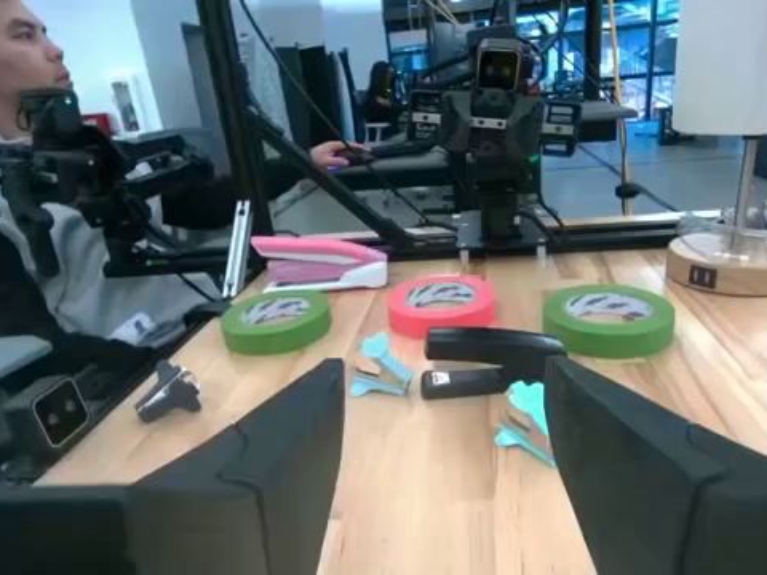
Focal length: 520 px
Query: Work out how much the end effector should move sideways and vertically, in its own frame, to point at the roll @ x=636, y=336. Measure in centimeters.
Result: 19.5 centimeters right and 14.0 centimeters down
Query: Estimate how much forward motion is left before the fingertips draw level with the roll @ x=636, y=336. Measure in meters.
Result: 0.313 meters
